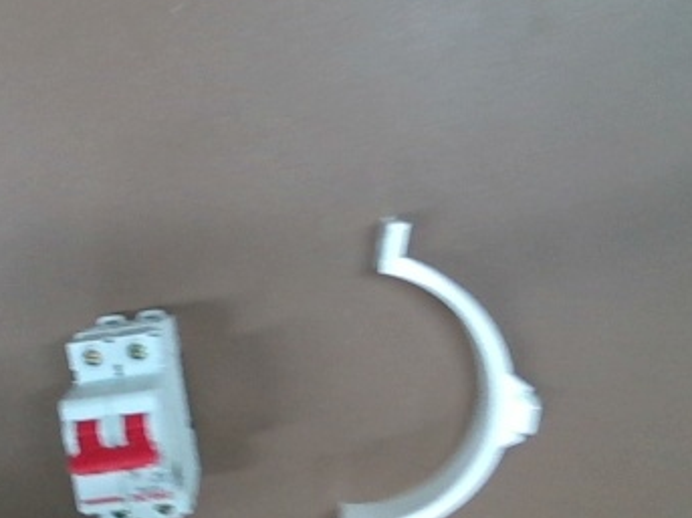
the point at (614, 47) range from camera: 13 inches
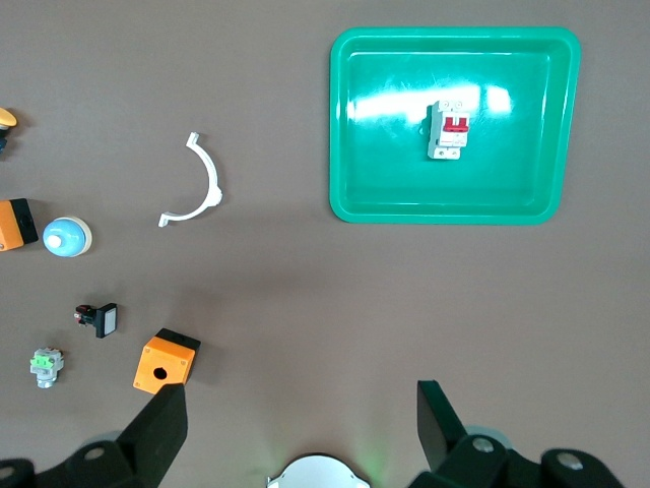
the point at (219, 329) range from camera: 26 inches
